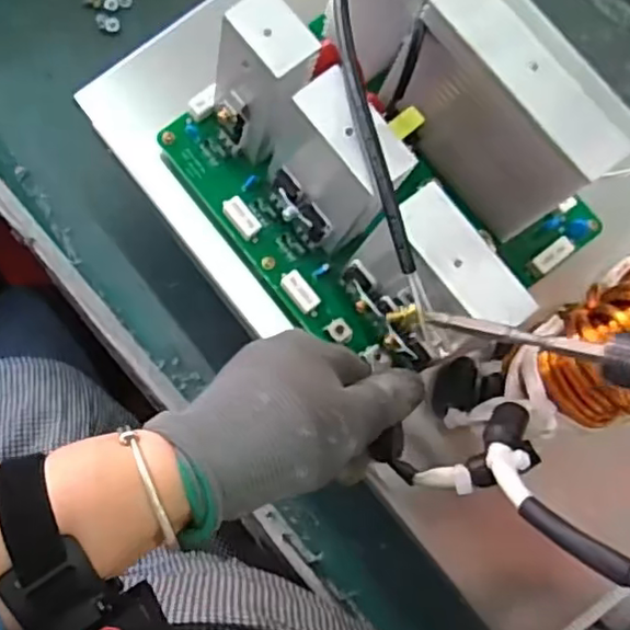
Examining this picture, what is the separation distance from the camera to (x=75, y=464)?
0.257 meters

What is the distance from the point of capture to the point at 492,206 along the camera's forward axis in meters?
0.385

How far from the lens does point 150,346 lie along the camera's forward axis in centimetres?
47.6

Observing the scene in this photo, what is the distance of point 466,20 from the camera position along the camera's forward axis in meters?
0.323

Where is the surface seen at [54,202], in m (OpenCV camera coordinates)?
(-0.199, -0.084, 0.488)

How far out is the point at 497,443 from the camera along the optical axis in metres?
0.296

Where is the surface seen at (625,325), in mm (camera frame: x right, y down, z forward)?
(120, 7, 309)

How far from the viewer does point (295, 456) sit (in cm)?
28.5

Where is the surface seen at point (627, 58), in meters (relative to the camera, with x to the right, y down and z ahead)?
(0.218, -0.184, 0.582)

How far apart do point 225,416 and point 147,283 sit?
0.233 m

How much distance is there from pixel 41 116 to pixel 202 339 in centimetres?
21.4

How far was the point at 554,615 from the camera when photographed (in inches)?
16.14

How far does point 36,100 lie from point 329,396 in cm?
36.3

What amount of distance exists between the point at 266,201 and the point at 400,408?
5.21 inches

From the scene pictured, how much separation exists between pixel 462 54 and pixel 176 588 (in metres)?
0.392

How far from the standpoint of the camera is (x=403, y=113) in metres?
0.366

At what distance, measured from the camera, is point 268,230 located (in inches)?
14.88
